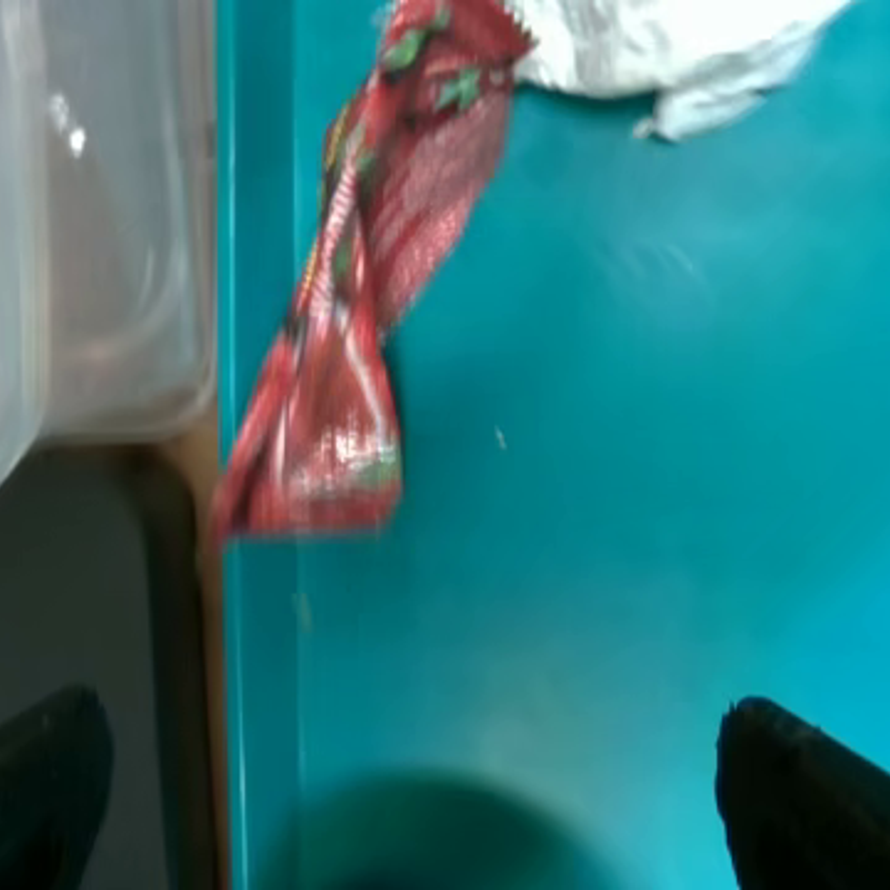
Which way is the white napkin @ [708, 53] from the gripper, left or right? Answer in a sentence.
Relative to the end effector, the white napkin falls on the right.
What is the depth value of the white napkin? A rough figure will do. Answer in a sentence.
Along the camera's viewing axis, the white napkin is 17 centimetres out.
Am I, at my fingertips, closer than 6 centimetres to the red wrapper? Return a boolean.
False
